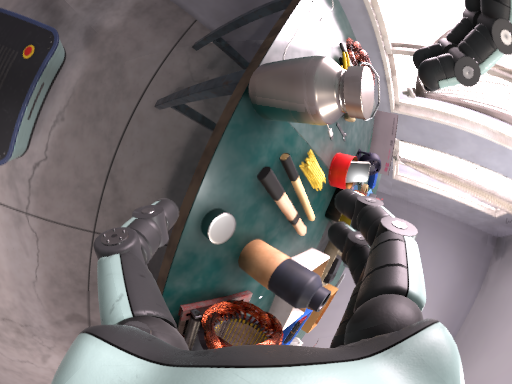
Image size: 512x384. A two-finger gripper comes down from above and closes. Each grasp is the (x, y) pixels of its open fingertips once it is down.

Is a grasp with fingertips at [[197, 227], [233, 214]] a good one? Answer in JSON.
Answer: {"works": true}

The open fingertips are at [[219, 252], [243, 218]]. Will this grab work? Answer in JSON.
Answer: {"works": false, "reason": "misses"}

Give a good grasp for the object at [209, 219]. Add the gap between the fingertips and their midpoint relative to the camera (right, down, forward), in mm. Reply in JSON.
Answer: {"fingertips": [[202, 242], [230, 206]], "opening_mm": 73, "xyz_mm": [-62, 51, 295]}

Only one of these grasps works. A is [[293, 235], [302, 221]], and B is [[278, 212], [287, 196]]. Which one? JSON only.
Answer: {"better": "B", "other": "off_balance"}

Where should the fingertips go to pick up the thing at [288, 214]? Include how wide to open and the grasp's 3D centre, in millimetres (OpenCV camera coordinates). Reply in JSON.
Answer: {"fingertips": [[280, 217], [291, 201]], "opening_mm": 46, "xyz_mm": [67, 39, 425]}

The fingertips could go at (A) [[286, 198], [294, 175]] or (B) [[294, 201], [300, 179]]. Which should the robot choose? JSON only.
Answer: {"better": "B", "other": "finger_hits_object"}

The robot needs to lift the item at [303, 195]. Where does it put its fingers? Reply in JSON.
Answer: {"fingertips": [[293, 203], [304, 184]]}

